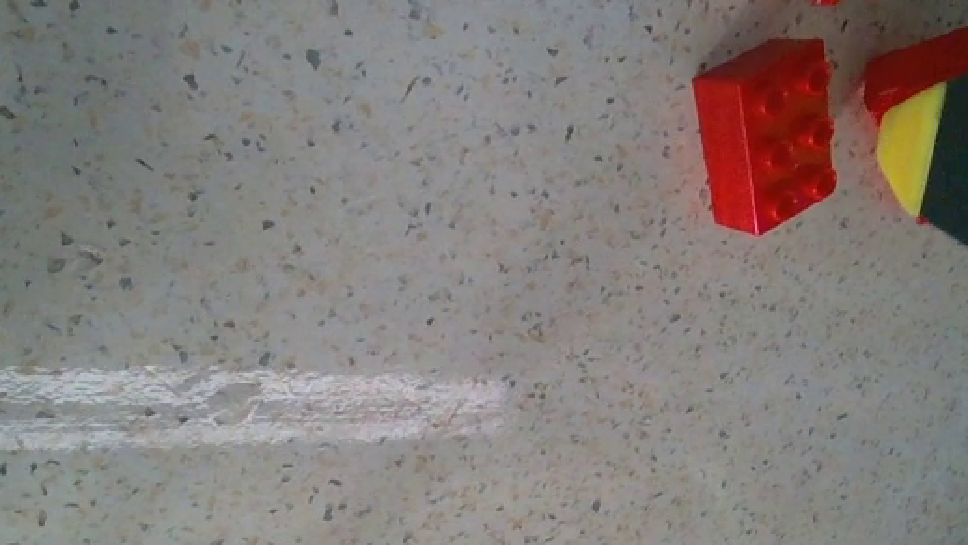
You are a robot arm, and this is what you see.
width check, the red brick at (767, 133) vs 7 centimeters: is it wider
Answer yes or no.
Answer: no
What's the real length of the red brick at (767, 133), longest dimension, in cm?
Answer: 5.3 centimeters
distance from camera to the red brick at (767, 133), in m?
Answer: 0.206 meters
